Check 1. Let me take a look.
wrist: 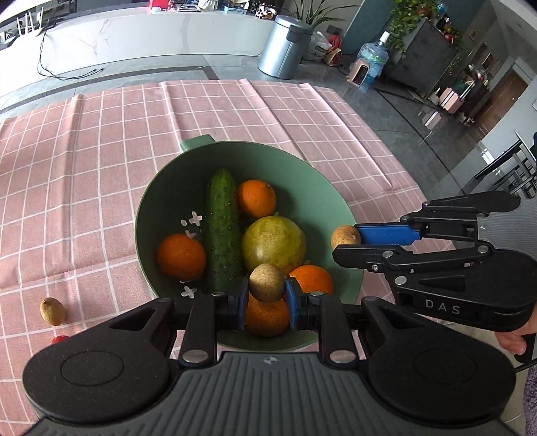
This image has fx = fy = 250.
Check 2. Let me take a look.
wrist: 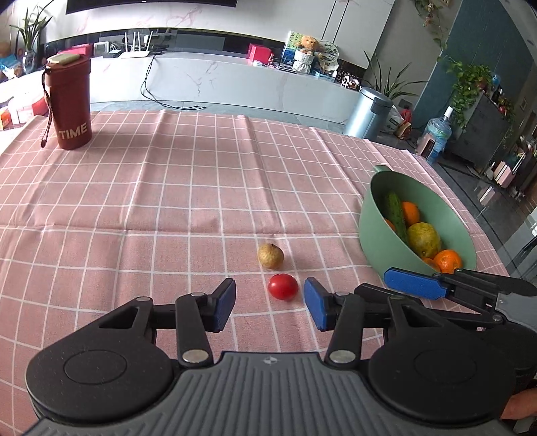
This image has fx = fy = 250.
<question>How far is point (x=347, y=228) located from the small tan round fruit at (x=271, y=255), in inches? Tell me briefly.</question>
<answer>Looks like 5.6 in.</answer>
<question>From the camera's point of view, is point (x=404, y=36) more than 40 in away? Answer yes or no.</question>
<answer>Yes</answer>
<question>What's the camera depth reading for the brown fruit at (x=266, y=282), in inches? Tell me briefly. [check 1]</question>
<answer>I'd estimate 5.4 in.</answer>
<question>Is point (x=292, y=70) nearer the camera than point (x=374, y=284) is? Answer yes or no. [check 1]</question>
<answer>No</answer>
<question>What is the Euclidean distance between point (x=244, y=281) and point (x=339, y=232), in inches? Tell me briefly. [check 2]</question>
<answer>My estimate is 6.1 in.</answer>
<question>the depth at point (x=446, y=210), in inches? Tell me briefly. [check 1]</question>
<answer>Depth: 6.1 in.</answer>
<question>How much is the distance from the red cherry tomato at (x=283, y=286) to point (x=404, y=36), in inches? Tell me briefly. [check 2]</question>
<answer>Roughly 94.4 in in a straight line.</answer>
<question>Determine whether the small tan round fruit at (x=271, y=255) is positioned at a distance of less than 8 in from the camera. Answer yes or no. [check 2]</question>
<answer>No</answer>
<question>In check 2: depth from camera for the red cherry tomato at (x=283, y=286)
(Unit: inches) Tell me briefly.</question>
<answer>9.2 in or so.</answer>
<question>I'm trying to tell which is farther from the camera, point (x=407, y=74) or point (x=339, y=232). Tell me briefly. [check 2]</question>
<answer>Point (x=407, y=74) is the more distant one.</answer>
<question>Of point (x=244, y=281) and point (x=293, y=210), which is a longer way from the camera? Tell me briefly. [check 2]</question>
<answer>That would be point (x=293, y=210).</answer>
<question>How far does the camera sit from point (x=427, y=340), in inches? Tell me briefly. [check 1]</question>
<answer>Maybe 2.3 in.</answer>
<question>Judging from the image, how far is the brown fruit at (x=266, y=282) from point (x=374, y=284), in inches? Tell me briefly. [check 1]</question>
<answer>The distance is about 8.6 in.</answer>
